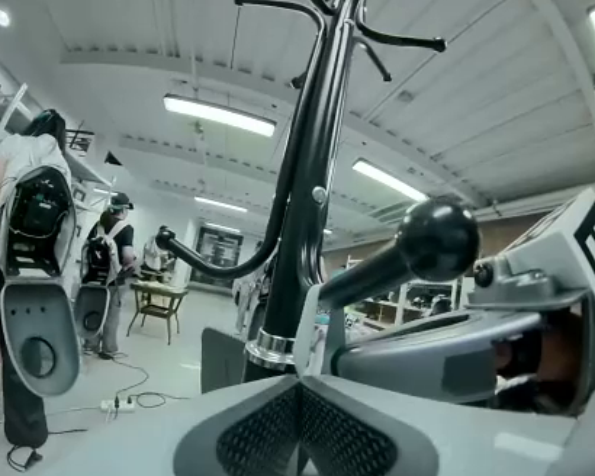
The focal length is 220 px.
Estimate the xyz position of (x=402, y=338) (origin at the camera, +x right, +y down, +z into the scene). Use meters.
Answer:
(0.051, 0.047, 0.092)

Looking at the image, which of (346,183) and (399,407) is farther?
(346,183)

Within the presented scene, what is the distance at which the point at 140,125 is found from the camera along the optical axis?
2811 millimetres

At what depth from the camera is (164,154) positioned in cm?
333.5

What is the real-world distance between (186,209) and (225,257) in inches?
50.11

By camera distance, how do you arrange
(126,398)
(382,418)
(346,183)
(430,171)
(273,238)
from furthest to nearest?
1. (346,183)
2. (430,171)
3. (126,398)
4. (273,238)
5. (382,418)

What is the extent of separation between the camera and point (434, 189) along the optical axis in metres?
3.09

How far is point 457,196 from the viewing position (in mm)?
2980

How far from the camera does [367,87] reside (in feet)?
6.12

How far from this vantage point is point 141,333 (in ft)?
7.62

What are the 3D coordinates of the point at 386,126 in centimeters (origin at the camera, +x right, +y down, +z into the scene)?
(99.2, -127.3, 229.7)

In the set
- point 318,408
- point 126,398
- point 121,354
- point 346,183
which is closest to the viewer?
point 318,408

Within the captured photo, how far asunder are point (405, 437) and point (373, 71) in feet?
7.66

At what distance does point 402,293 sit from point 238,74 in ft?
12.43

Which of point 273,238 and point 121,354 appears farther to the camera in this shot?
point 121,354

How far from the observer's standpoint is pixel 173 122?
2.75 metres

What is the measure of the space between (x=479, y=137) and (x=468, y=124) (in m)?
0.27

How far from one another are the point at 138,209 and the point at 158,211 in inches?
18.32

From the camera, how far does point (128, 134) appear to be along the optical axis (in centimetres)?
301.7

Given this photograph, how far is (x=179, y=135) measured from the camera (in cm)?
304.8

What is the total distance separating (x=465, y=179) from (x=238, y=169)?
11.541 ft

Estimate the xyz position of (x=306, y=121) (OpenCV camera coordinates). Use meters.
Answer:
(0.008, -0.105, 0.188)

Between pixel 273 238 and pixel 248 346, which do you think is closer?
pixel 248 346
